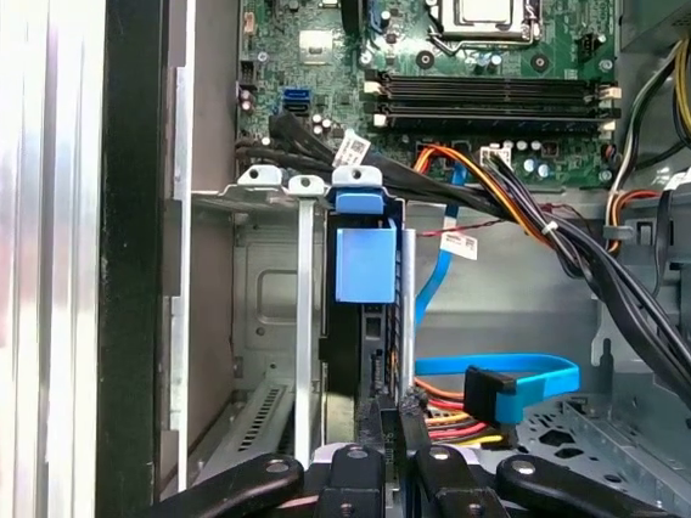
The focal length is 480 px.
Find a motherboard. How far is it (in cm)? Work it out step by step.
Position in the image: (470, 43)
Edge pixels: (241, 62), (613, 62)
Size in the image = 613 - 241 = 372 px
Real size ≈ 23.9 cm
Distance from the camera = focal length · real size / size in the image = 480 · 23.9 / 372 = 30.8 cm
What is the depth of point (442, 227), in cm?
29.0
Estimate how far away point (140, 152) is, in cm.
15.2
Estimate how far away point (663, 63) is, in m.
0.315
